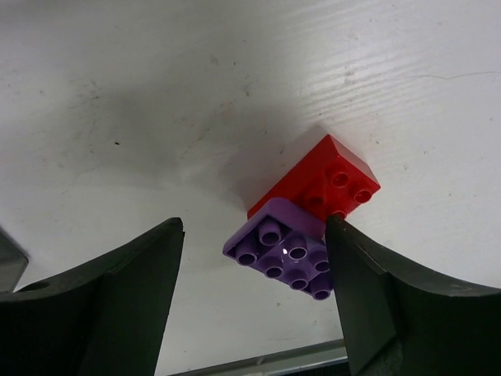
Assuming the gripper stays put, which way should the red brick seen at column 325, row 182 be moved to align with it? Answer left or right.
left
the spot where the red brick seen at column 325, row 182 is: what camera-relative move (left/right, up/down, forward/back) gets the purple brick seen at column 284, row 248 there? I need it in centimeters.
1.8 centimetres right, 3.0 centimetres up and 0.2 centimetres back
